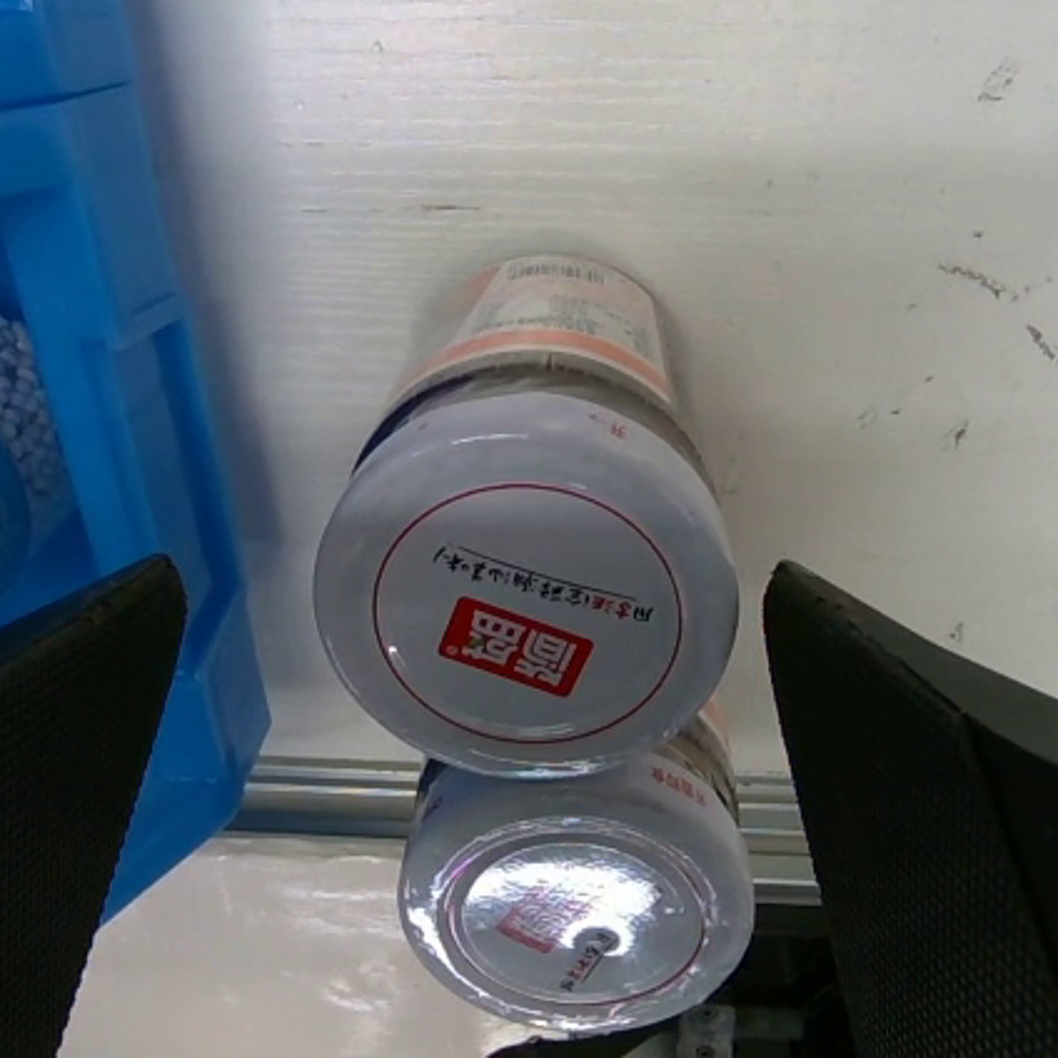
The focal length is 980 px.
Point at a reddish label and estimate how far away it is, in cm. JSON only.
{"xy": [492, 640], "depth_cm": 14.1}
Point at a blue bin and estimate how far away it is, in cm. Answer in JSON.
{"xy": [21, 210], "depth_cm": 15.6}
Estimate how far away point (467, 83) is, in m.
0.198
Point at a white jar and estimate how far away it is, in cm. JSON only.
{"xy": [525, 595], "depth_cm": 13.7}
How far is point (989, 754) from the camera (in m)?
0.080
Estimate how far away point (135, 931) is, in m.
0.312
